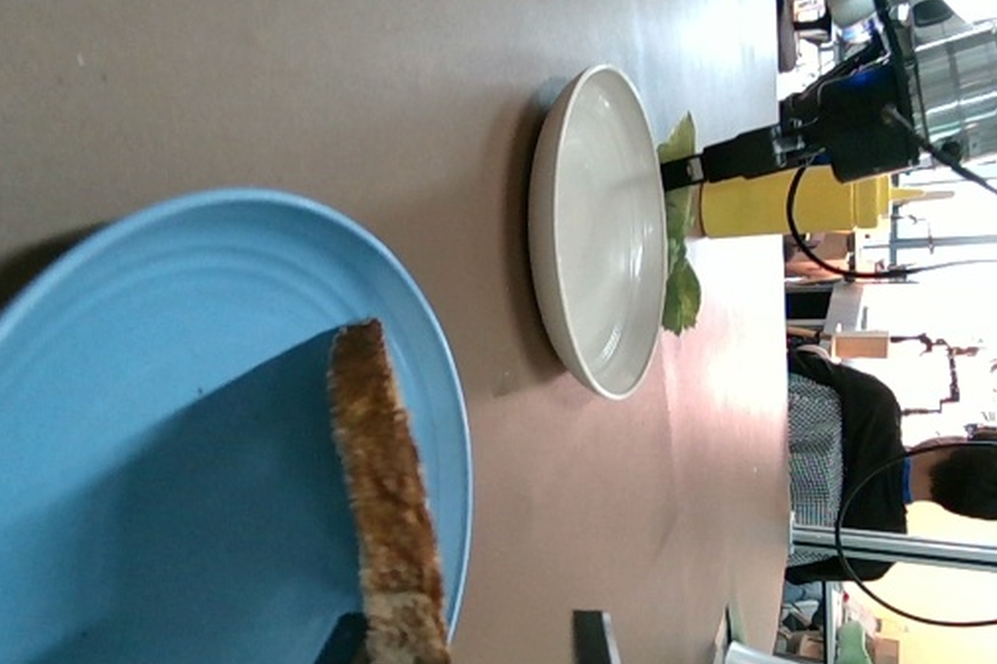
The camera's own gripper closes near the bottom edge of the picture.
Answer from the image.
Follow the gripper's pointing line: does it get within 2 in of the blue plate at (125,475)?
(A) No
(B) Yes
Answer: (A)
Give the end-effector-frame move to the slice, all three parts.
(A) left 0.7 in; down 0.8 in; back 0.2 in
(B) left 0.7 in; up 0.8 in; back 0.2 in
Answer: (B)
Along the tool's pointing axis, how far past the tip is the blue plate?
(A) 0.6 in
(B) 1.3 in
Answer: (B)
